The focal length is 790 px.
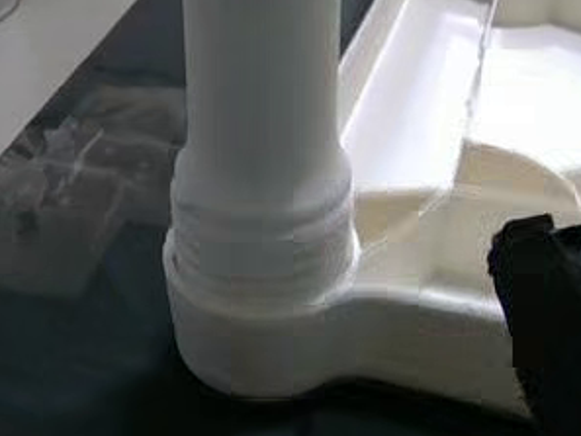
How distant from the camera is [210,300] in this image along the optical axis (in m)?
0.19

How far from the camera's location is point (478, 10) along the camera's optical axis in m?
0.42

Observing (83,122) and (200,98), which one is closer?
(200,98)

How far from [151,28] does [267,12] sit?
28.1cm

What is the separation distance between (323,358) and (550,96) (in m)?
0.19

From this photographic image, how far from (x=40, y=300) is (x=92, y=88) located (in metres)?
0.15

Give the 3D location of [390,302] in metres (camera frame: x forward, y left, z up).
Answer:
(0.197, -0.023, -0.020)

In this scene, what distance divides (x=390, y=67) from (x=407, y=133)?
0.188ft

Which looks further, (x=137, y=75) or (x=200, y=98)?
(x=137, y=75)

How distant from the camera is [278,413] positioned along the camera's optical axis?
21.3 cm

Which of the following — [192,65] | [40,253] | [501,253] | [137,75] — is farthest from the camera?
[137,75]

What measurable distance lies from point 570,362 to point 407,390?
133 mm

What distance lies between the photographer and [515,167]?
0.25 meters

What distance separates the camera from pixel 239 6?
6.09 inches

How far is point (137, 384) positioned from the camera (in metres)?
0.22

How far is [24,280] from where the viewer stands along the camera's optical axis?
251 millimetres

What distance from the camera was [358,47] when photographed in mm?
340

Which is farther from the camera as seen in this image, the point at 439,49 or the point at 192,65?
the point at 439,49

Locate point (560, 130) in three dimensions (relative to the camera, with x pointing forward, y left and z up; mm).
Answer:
(326, -104, 35)

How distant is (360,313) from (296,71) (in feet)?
0.22

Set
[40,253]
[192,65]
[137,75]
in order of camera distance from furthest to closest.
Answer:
[137,75], [40,253], [192,65]

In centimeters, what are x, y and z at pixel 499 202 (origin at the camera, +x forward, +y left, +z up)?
(22.6, -5.6, 0.5)

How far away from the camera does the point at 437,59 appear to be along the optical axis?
373mm
